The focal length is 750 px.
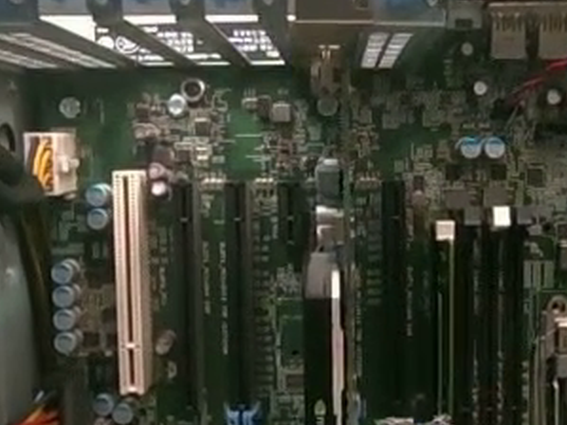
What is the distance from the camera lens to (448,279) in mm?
271

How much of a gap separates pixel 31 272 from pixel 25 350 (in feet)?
0.098

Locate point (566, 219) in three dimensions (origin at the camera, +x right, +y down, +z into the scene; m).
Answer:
(0.114, 0.003, 0.291)

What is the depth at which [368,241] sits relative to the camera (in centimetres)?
29.7

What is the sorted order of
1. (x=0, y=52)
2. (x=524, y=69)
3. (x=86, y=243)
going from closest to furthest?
1. (x=0, y=52)
2. (x=524, y=69)
3. (x=86, y=243)

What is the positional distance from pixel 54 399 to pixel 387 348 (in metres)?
0.127

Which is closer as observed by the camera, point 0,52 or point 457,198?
point 0,52

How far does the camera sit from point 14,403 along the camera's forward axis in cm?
29.2

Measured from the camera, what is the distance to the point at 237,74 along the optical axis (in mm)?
297

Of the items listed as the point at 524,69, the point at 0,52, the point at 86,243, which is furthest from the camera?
the point at 86,243

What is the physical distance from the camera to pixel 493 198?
0.289 metres

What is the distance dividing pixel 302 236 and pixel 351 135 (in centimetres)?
4.5

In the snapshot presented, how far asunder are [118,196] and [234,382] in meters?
0.086

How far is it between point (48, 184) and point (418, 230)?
140 millimetres

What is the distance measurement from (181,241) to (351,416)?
9.7 cm

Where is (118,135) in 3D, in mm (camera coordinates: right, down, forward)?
(-64, -30, 303)

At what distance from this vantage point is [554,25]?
271 mm

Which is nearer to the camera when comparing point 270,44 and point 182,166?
point 270,44

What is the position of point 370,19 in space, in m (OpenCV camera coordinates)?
(0.022, -0.048, 0.185)

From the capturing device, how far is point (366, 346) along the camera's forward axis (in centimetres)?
30.0

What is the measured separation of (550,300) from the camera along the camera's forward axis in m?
0.293

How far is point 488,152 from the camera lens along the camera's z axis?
28.3 centimetres

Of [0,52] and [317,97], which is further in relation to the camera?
[317,97]
